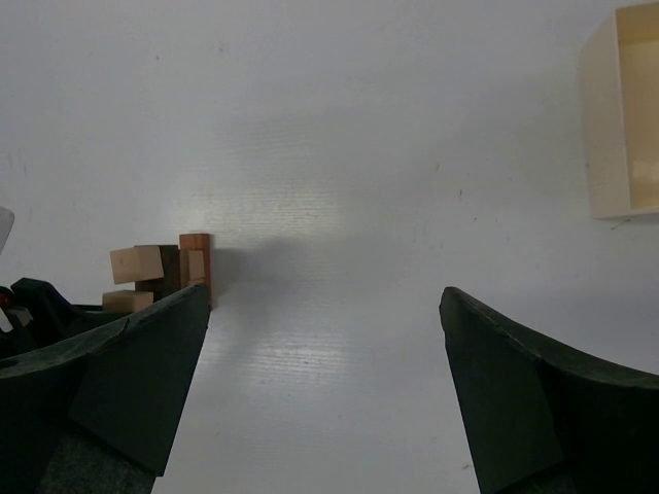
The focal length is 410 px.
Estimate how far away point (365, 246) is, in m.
0.428
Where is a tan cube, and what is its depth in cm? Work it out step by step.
Pixel: (138, 262)
Edge pixels: (134, 247), (139, 280)
Span in the image = √((139 - 134)² + (280 - 247)²) = 33 px
True span ≈ 2.8 cm
Distance from the camera = focal length × true span / span in the image = 410 × 2.8 / 33 = 34.8 cm
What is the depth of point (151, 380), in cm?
10.6
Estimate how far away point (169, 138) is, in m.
0.471
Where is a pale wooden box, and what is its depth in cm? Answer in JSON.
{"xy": [621, 95], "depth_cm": 32.4}
